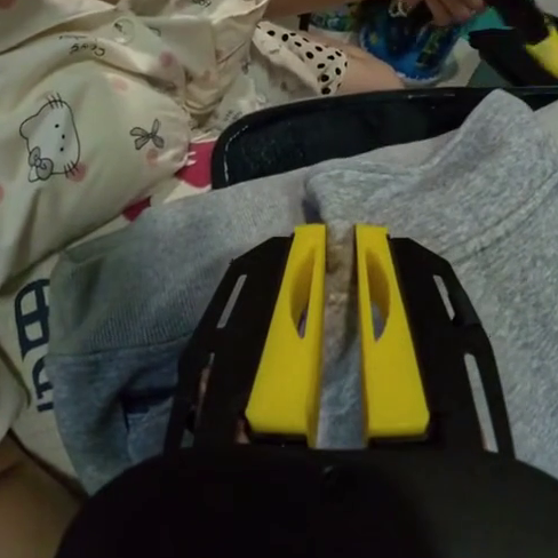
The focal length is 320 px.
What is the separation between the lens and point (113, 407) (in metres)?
0.23

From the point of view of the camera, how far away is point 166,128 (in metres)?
0.27

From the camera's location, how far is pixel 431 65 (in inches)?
42.90

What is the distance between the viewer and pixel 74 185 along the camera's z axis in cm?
21.7

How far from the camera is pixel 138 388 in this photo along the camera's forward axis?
22.8 centimetres

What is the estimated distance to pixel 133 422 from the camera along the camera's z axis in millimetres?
222
